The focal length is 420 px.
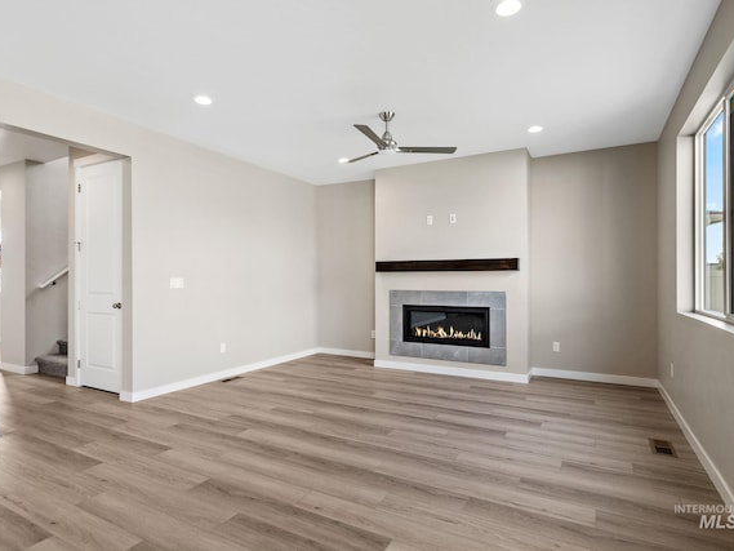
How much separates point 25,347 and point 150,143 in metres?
3.16

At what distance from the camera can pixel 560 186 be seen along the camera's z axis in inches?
206

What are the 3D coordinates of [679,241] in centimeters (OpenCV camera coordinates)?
(259, -28, 360)

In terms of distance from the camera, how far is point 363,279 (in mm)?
6489

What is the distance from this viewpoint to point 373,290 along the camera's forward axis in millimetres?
6396

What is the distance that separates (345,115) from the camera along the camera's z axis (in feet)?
12.8

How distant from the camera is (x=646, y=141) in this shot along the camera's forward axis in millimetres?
4753

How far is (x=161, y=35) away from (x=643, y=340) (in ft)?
17.6

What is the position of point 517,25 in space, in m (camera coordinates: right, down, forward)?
(0.89, -1.49, 2.55)

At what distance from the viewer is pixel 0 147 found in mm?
4741

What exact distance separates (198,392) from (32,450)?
1.62 metres

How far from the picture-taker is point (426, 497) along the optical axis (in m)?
2.29

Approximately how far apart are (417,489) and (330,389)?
7.60 feet

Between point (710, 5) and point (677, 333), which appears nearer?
point (710, 5)

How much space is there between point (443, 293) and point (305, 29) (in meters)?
3.61

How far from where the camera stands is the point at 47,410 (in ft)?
12.1

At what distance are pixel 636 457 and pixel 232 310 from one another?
167 inches

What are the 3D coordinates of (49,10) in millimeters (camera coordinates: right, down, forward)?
(-1783, -1485, 2331)

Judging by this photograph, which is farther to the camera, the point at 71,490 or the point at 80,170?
the point at 80,170

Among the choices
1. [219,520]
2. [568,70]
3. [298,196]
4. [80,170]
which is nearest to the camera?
[219,520]

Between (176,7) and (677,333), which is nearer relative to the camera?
(176,7)

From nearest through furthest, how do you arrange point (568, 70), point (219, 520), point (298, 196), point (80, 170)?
point (219, 520), point (568, 70), point (80, 170), point (298, 196)

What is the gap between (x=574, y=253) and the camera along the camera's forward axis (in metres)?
5.15
